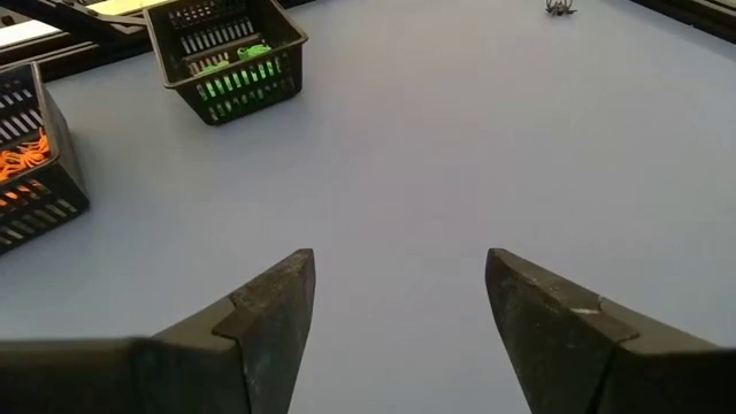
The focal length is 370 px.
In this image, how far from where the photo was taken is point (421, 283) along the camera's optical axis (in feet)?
0.690

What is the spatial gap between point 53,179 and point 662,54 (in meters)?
0.472

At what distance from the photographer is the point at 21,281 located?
0.238 meters

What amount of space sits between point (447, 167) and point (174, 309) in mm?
195

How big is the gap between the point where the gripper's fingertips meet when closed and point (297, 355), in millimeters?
39

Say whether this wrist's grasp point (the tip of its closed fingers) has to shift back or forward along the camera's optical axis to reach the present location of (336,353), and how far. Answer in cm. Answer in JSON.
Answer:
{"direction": "forward", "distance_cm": 8.2}

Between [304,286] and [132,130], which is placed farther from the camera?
[132,130]

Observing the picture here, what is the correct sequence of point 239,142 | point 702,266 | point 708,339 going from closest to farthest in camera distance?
1. point 708,339
2. point 702,266
3. point 239,142

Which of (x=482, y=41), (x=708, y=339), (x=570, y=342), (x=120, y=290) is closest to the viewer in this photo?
(x=570, y=342)

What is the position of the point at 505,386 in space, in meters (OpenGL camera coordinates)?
(0.065, -0.086, -0.174)

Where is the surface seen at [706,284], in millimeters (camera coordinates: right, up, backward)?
(178, -42, -194)

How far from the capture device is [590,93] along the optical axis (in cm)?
29.5

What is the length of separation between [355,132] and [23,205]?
8.76 inches

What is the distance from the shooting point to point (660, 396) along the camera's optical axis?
0.051 meters

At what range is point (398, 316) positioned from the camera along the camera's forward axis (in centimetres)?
20.0

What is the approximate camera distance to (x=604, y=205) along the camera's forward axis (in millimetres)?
230

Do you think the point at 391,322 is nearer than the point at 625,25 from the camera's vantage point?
Yes

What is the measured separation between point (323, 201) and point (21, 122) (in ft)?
0.927

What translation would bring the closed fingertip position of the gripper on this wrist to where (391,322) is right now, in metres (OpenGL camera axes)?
(0.003, -0.044, -0.089)

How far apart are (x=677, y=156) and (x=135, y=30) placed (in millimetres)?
505

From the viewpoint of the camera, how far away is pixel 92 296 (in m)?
0.226

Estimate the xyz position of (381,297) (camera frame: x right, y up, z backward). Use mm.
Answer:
(8, -52, -208)

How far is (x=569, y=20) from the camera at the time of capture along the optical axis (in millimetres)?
364

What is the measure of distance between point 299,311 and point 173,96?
341mm

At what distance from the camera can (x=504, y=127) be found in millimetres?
281

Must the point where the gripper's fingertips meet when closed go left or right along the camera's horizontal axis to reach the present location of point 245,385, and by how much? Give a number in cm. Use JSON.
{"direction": "left", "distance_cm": 3.0}

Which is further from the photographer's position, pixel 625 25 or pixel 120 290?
pixel 625 25
